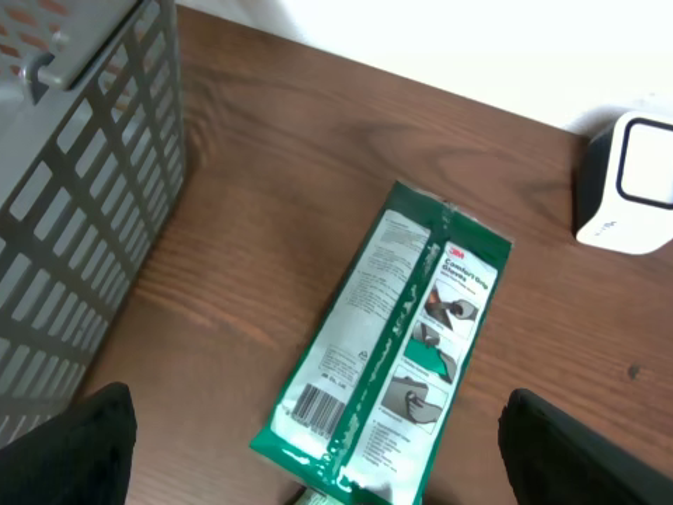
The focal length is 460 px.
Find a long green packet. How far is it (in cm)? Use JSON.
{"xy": [351, 434], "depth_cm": 36.0}
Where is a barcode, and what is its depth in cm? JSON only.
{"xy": [316, 414], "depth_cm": 36.2}
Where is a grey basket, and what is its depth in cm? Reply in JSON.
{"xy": [24, 264], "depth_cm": 20.7}
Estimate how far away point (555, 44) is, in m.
0.453
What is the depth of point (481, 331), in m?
0.440
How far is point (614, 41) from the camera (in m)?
0.433
